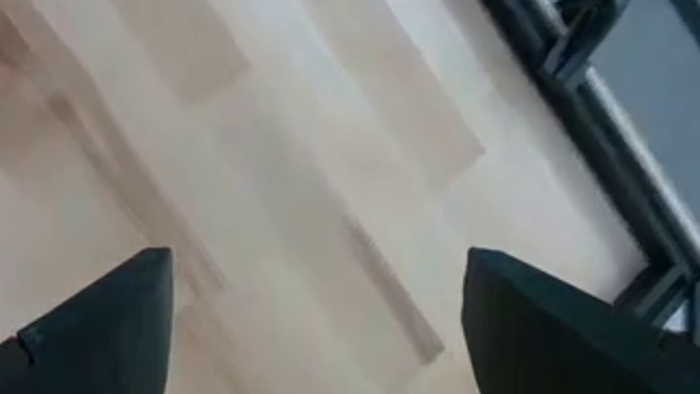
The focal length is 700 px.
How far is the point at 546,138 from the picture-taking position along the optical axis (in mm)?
426

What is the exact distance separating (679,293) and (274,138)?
0.252 metres

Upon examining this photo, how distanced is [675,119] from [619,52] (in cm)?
20.0

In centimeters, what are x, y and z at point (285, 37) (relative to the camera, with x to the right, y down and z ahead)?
(-3.5, -8.4, 36.7)

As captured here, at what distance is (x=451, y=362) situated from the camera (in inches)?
15.30

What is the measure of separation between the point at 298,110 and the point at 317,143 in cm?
2.0

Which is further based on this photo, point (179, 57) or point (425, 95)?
point (425, 95)

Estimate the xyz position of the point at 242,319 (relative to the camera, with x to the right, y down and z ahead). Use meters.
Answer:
(-0.054, 0.060, 0.344)

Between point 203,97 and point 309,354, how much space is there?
0.140 m

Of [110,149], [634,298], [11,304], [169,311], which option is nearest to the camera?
[169,311]

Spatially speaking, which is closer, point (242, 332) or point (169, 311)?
point (169, 311)

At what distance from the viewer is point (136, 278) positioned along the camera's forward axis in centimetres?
9.0

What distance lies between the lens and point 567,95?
1.356 feet

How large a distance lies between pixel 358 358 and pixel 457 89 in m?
0.160

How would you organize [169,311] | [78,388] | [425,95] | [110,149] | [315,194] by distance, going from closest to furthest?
[78,388]
[169,311]
[110,149]
[315,194]
[425,95]

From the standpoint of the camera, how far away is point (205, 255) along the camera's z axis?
340mm

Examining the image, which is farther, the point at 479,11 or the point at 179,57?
the point at 479,11

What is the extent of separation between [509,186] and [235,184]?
16.1 cm

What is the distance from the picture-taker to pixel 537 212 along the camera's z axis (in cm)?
42.0

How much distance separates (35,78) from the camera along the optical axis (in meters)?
0.314

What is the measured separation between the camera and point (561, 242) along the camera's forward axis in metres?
0.424

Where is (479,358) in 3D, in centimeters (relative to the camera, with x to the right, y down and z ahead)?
(1.8, 2.3, 10.4)

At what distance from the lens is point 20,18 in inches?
12.33
